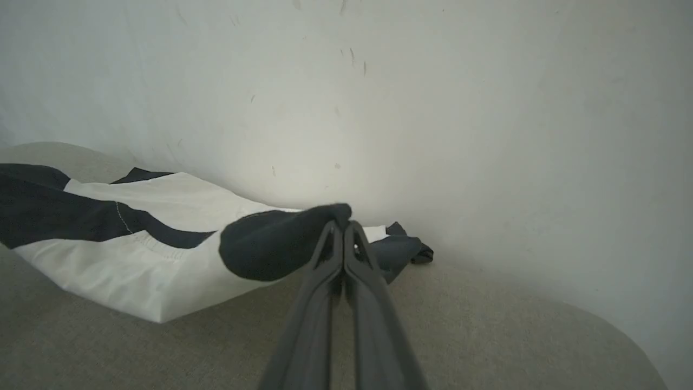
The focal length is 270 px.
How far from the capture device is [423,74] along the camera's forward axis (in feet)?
1.062

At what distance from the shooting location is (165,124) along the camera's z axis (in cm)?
52.9

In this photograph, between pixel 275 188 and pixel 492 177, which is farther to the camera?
pixel 275 188

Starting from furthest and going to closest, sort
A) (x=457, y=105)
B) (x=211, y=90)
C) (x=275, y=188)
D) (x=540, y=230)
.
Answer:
1. (x=275, y=188)
2. (x=211, y=90)
3. (x=540, y=230)
4. (x=457, y=105)

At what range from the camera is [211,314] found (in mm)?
242

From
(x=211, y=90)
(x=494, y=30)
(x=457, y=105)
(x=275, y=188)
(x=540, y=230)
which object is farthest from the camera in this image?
(x=275, y=188)

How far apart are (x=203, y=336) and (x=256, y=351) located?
48 mm

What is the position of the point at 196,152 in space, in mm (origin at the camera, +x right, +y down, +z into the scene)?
(-301, -82, 540)

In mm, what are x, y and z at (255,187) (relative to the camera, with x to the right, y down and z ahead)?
(-179, -11, 534)

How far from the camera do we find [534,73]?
0.284 metres

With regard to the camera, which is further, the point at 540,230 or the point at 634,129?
the point at 540,230

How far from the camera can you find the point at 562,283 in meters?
0.413

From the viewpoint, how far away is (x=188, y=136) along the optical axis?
0.525 m

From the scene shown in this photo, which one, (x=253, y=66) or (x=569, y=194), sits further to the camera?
(x=253, y=66)

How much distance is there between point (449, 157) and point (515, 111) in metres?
0.093

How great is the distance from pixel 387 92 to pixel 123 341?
0.375 meters

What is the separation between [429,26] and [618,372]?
0.424 m

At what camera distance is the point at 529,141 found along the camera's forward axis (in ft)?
1.055

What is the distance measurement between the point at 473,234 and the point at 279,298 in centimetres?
31.4

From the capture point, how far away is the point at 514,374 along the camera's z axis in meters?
0.237

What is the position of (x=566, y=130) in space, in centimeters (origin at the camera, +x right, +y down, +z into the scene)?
(25.8, -7.2, 30.2)

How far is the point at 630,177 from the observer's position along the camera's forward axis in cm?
30.3

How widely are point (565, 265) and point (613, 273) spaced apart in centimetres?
6.4
